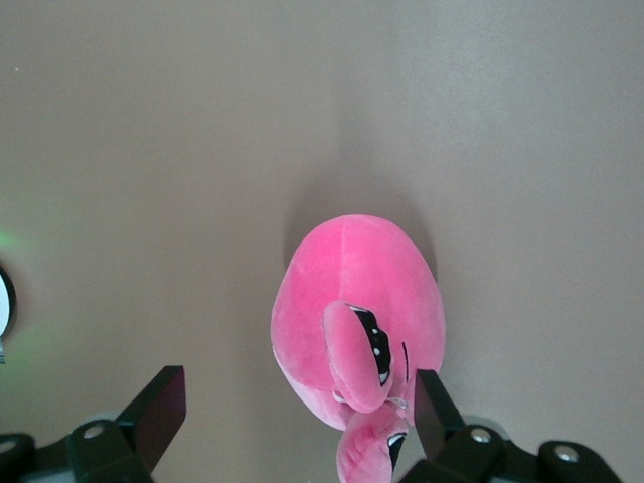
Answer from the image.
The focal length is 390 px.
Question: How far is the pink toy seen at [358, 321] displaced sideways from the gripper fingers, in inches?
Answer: right by 1.2

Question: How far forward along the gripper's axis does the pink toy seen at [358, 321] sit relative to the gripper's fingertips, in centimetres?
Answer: 6.7

